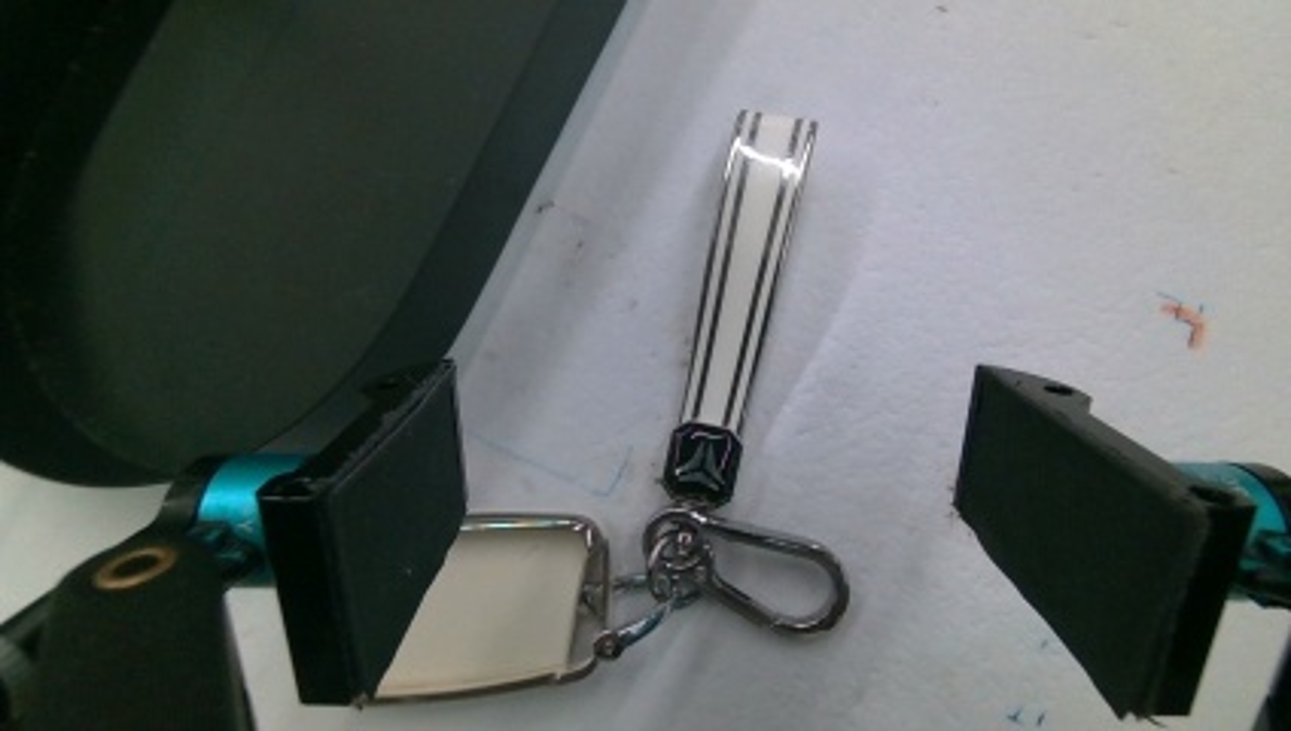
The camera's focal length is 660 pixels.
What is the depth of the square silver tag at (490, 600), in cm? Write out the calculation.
True span ≈ 3.8 cm
Opposite edges: (490, 516), (490, 689)
Span in pixels = 689 - 516 = 173 px
Depth = focal length × true span / span in pixels = 660 × 3.8 / 173 = 14.5 cm
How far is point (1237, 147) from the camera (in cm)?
14.9
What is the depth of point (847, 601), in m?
0.141
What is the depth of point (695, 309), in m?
0.159
